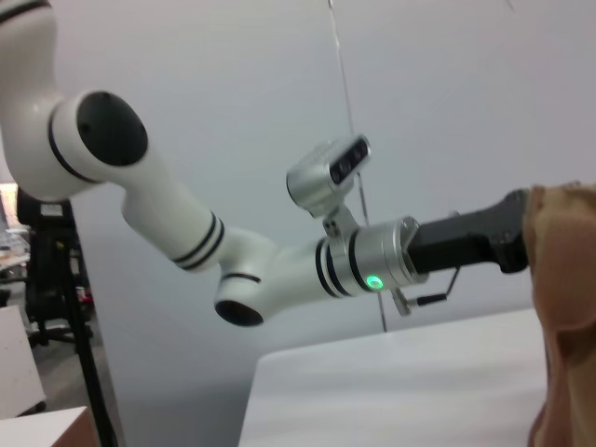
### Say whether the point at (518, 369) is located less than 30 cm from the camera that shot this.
no

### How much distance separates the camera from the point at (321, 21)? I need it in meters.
0.781 m

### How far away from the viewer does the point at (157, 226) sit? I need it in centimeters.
50.1 cm

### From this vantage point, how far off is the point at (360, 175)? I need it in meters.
0.810 m

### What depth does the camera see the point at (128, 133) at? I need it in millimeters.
449 mm

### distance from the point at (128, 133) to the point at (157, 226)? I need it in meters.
0.091 m

